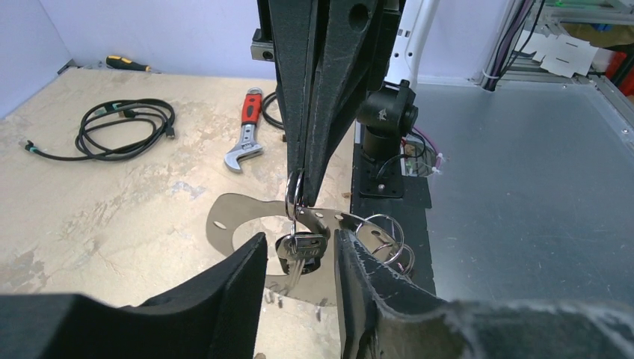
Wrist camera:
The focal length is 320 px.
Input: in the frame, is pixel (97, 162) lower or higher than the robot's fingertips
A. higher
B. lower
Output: A
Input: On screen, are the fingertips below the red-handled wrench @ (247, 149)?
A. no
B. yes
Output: B
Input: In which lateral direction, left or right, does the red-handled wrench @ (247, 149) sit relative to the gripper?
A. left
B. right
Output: A
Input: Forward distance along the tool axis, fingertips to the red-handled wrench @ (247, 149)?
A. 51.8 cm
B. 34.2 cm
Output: B
